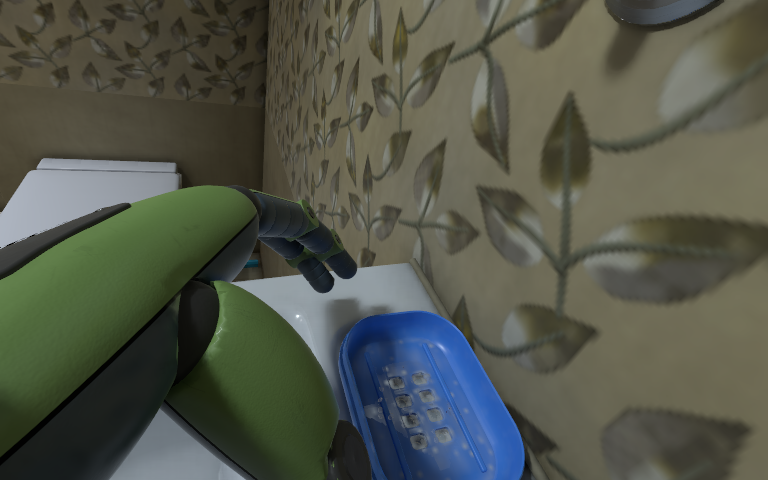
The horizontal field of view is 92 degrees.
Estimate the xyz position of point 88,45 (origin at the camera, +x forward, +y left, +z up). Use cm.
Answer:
(96.1, 76.2, 50.2)

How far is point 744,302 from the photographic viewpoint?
0.402ft

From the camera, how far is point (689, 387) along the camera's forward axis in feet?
0.454

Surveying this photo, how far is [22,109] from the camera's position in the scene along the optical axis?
99.7 centimetres

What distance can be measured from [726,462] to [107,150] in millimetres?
1427

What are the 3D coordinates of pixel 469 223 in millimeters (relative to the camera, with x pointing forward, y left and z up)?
(255, -58, 11)

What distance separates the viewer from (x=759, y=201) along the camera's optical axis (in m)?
0.118

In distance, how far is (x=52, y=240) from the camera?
0.064 metres

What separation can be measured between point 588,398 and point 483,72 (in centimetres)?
19.3

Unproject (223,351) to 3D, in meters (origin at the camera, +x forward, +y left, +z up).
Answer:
(0.073, 0.031, -0.022)

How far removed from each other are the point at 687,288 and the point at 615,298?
0.094ft

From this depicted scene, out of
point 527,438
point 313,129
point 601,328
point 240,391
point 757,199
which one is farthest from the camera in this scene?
point 313,129

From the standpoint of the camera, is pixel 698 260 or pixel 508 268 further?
pixel 508 268

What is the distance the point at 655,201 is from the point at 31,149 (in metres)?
1.459

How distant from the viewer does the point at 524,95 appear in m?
0.205

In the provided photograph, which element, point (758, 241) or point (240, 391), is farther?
point (758, 241)

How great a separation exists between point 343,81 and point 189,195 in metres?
0.433

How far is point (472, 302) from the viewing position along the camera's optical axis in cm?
25.6

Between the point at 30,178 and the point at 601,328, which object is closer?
the point at 601,328

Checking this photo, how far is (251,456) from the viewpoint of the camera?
0.079m

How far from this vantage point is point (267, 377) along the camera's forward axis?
7.7 cm

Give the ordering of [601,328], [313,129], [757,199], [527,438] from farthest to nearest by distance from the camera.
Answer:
[313,129] → [527,438] → [601,328] → [757,199]
